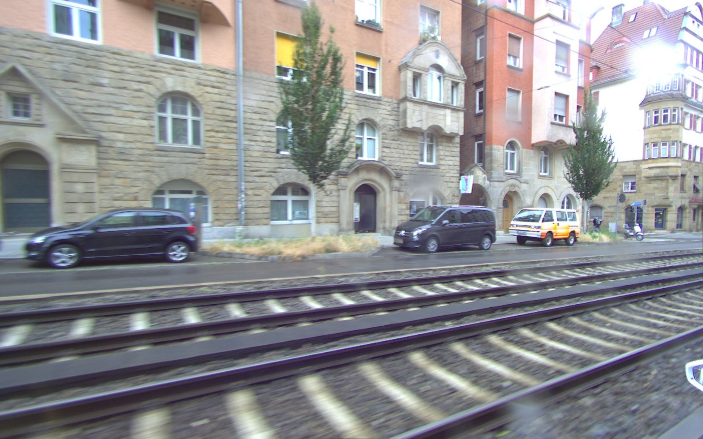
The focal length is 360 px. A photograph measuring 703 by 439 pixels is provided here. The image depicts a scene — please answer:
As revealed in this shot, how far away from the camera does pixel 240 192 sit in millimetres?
15097

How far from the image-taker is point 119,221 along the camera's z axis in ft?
30.5

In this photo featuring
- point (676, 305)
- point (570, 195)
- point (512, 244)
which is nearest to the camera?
point (676, 305)

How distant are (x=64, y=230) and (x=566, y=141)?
2721 cm

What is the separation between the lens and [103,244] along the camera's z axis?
356 inches

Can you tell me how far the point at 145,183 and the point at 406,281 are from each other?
10759 mm

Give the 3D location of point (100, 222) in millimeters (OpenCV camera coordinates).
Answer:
(-6376, 10, 9054)

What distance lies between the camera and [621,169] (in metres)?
40.3

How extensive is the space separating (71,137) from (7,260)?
16.6 ft

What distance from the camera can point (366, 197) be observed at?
20682 mm

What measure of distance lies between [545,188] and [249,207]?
71.1ft

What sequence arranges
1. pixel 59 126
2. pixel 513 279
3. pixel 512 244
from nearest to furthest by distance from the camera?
pixel 513 279 → pixel 59 126 → pixel 512 244

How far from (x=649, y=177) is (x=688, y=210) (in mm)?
7372

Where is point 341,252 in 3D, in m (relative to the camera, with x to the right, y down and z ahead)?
(-0.43, 0.98, 12.31)

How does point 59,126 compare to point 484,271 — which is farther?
point 59,126

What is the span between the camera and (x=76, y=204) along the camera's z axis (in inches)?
482

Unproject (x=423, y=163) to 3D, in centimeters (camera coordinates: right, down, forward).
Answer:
(391, -320, 2037)

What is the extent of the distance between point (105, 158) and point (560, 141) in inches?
1078

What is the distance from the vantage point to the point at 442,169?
21.1 metres

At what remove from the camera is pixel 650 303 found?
6.71 metres

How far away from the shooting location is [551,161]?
2674 cm
